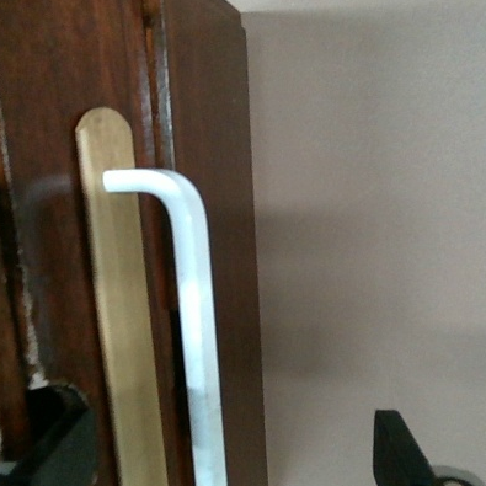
> What left/right and up/down correction puts the handle seen at (196, 347) dead ahead of the jaws (centimetres)?
Slide 1.3 centimetres left and 3.0 centimetres up.
